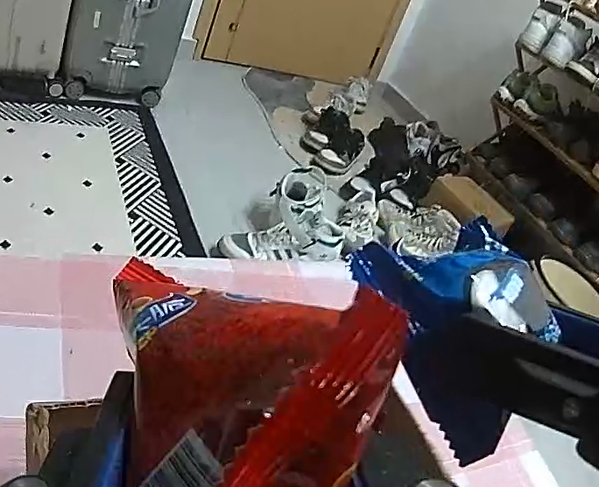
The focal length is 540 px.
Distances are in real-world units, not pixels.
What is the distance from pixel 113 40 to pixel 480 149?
1400 millimetres

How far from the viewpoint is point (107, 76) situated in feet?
5.389

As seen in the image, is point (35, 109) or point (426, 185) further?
point (426, 185)

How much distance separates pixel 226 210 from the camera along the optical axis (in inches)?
57.85

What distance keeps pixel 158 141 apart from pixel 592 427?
1.625 meters

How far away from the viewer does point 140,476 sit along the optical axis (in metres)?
0.096

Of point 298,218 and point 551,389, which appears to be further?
point 298,218

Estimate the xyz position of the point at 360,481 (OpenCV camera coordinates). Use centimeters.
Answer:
(1.2, 4.1, 8.8)

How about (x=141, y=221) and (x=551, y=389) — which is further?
(x=141, y=221)

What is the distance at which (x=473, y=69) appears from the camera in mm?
2458

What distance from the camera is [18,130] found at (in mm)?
1381

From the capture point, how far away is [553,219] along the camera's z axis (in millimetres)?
1719

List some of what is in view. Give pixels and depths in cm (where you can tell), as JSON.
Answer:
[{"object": "red snack packet", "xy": [248, 391], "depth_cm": 9.5}, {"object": "blue Oreo packet", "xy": [456, 306]}]

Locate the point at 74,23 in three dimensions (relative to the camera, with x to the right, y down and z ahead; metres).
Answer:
(-0.685, -0.701, 1.494)

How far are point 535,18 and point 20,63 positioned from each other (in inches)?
68.81

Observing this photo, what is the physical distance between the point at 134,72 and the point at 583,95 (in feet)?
5.171

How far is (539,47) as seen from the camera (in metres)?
1.670

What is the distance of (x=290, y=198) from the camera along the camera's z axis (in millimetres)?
1440
